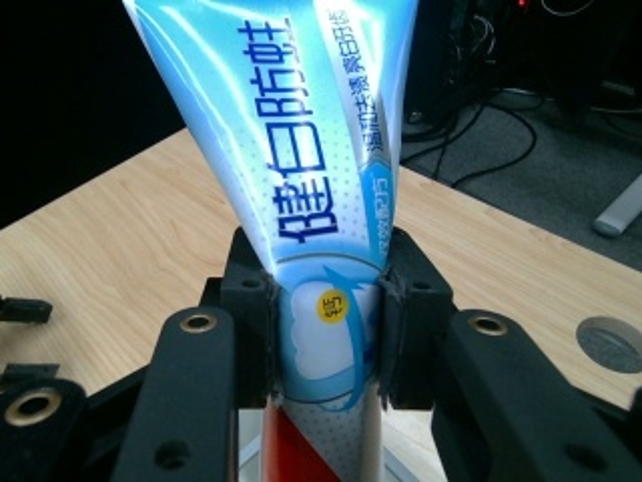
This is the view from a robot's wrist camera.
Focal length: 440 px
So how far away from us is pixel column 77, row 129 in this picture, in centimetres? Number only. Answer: 70
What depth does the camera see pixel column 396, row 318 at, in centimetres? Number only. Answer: 8
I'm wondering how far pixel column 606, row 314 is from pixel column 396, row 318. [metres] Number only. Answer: 0.36
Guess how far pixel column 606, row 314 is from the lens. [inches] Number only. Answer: 15
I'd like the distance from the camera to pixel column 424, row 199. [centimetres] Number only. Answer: 47
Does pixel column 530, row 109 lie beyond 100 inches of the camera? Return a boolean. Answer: false
